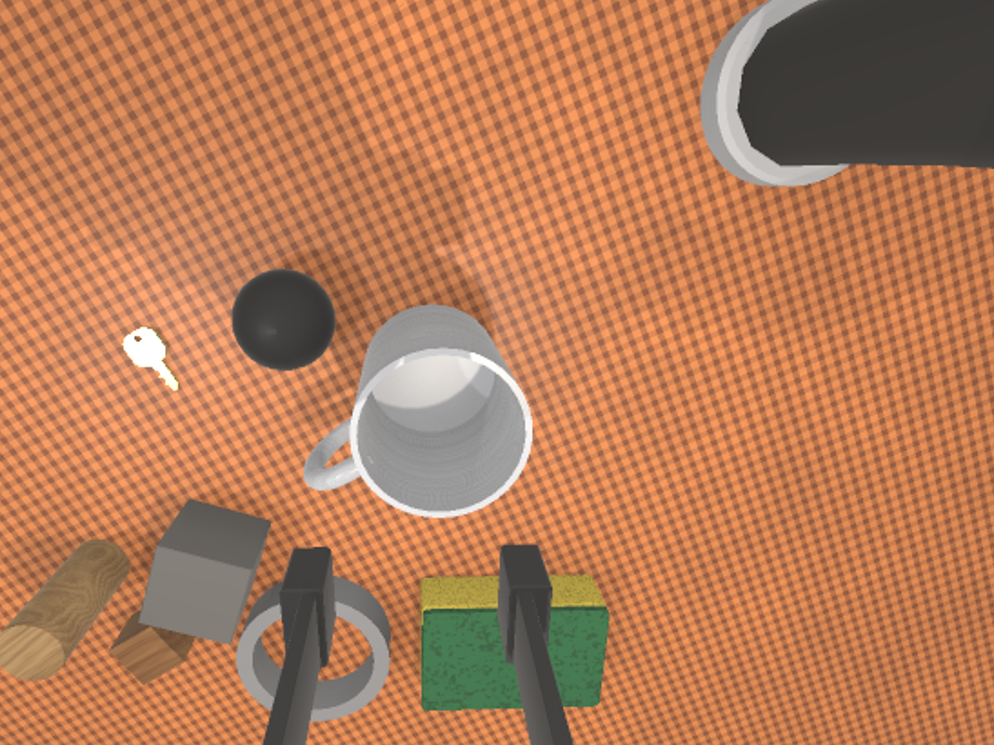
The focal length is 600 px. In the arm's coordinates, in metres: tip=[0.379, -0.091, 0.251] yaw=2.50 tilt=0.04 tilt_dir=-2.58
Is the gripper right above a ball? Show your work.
Ball: at (282, 320)
Going straight down, the gripper lands at: (410, 381)
Error right in the picture ≈ -0.059 m
Error up in the picture ≈ 0.046 m
Picture right, in the arm's axes = (cos(yaw), sin(yaw)) = (cos(2.50), sin(2.50)) = (-0.801, 0.598)
Picture up, in the arm's axes = (-sin(yaw), cos(yaw)) = (-0.598, -0.801)
Move = error right × picture right + error up × picture up = -0.059 × (-0.801, 0.598) + 0.046 × (-0.598, -0.801) = (0.020, -0.072) m
Target = tip + move = (0.379, -0.091) + (0.020, -0.072) = (0.399, -0.163) m
Distance to move = √(0.020² + (-0.072)²) = 0.075 m
Lined up (within 0.02 m)? 0.075 ≥ 0.02, so no
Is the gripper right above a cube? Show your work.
Cube: at (204, 571)
Going straight down, the gripper lands at: (410, 381)
Error right in the picture ≈ -0.112 m
Error up in the picture ≈ -0.090 m
Picture right, in the arm's axes = (cos(yaw), sin(yaw)) = (cos(2.50), sin(2.50)) = (-0.801, 0.598)
Picture up, in the arm's axes = (-sin(yaw), cos(yaw)) = (-0.598, -0.801)
Move = error right × picture right + error up × picture up = -0.112 × (-0.801, 0.598) + (-0.090) × (-0.598, -0.801) = (0.144, 0.005) m
Target = tip + move = (0.379, -0.091) + (0.144, 0.005) = (0.523, -0.086) m
Distance to move = √(0.144² + 0.005²) = 0.144 m
Lined up (within 0.02 m)? 0.144 ≥ 0.02, so no
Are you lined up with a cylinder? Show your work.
Cylinder: at (62, 611)
Going straight down, the gripper lands at: (410, 381)
Error right in the picture ≈ -0.183 m
Error up in the picture ≈ -0.104 m
Picture right, in the arm's axes = (cos(yaw), sin(yaw)) = (cos(2.50), sin(2.50)) = (-0.801, 0.598)
Picture up, in the arm's axes = (-sin(yaw), cos(yaw)) = (-0.598, -0.801)
Move = error right × picture right + error up × picture up = -0.183 × (-0.801, 0.598) + (-0.104) × (-0.598, -0.801) = (0.209, -0.026) m
Target = tip + move = (0.379, -0.091) + (0.209, -0.026) = (0.588, -0.117) m
Distance to move = √(0.209² + (-0.026)²) = 0.211 m
Lined up (within 0.02 m)? 0.211 ≥ 0.02, so no
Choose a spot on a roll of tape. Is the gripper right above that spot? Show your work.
Roll of tape: at (329, 691)
Going straight down, the gripper lands at: (410, 381)
Error right in the picture ≈ -0.056 m
Error up in the picture ≈ -0.215 m
Picture right, in the arm's axes = (cos(yaw), sin(yaw)) = (cos(2.50), sin(2.50)) = (-0.801, 0.598)
Picture up, in the arm's axes = (-sin(yaw), cos(yaw)) = (-0.598, -0.801)
Move = error right × picture right + error up × picture up = -0.056 × (-0.801, 0.598) + (-0.215) × (-0.598, -0.801) = (0.173, 0.139) m
Target = tip + move = (0.379, -0.091) + (0.173, 0.139) = (0.552, 0.048) m
Distance to move = √(0.173² + 0.139²) = 0.222 m
Lined up (within 0.02 m)? 0.222 ≥ 0.02, so no
